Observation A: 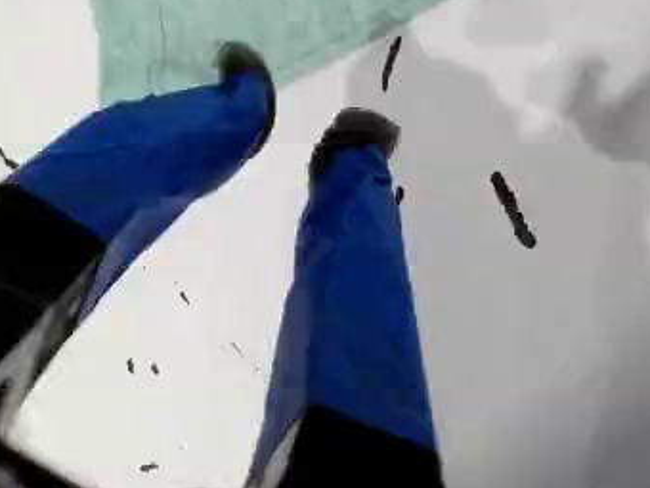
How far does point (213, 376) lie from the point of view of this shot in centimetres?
21.3 centimetres
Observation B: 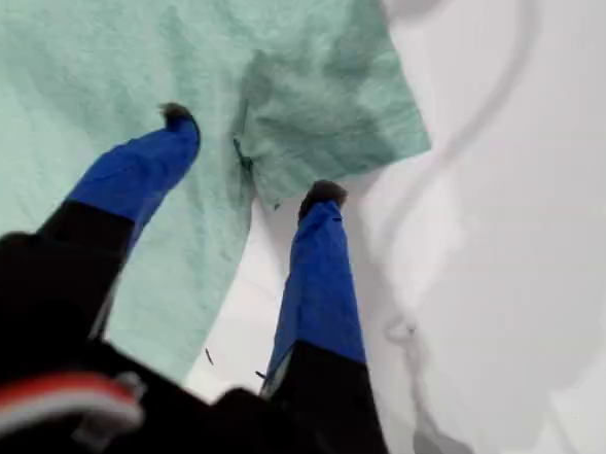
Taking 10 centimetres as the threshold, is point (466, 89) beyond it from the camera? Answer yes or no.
yes
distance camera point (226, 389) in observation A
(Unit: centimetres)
21.2 centimetres
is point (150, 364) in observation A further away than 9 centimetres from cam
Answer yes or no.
yes
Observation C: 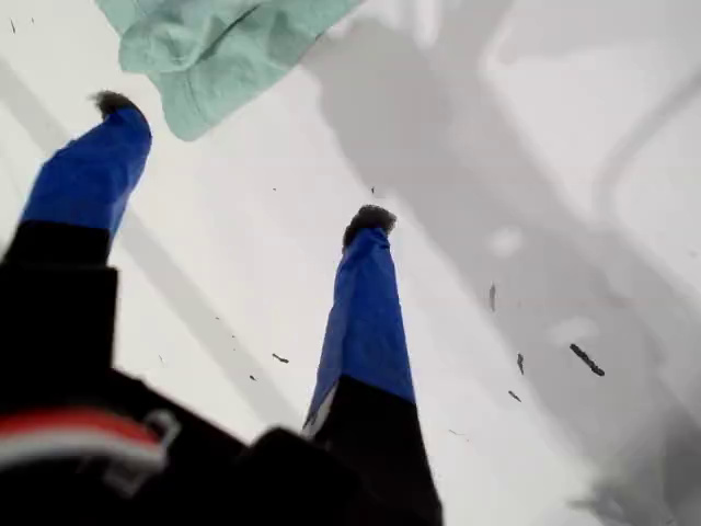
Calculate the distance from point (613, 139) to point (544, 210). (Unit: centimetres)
3.1 centimetres
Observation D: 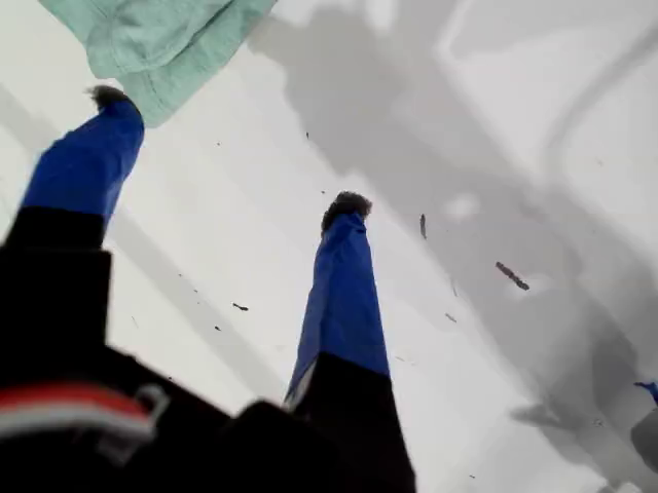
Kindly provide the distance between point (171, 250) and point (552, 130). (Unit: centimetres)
22.4 centimetres
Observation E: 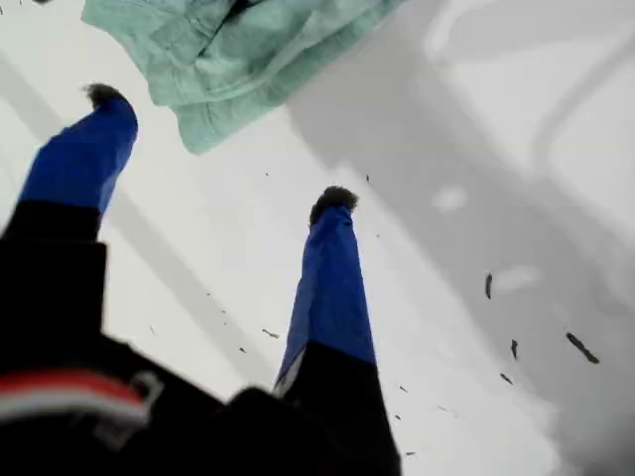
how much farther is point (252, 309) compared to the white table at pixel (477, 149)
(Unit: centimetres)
12.0 centimetres
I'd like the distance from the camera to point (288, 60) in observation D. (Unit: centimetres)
20.3 centimetres
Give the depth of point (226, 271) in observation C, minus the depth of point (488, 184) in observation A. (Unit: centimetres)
12.9 centimetres
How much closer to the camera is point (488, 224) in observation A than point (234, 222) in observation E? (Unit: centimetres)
9.2 centimetres
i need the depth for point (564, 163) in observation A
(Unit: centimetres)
15.7 centimetres
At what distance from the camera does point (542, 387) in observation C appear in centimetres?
21.5 centimetres
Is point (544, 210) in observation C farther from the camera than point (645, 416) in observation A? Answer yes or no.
yes
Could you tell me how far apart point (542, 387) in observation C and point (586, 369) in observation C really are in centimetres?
2.0 centimetres
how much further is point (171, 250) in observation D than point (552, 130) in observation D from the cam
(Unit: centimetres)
14.4 centimetres
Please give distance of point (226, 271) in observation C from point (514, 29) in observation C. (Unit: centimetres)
19.2 centimetres
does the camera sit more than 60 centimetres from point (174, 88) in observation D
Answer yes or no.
no
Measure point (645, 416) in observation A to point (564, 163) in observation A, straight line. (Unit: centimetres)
4.4 centimetres
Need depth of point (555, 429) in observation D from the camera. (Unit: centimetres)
22.3 centimetres
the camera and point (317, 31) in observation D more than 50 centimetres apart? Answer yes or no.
no
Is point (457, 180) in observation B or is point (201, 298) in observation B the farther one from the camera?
point (201, 298) in observation B
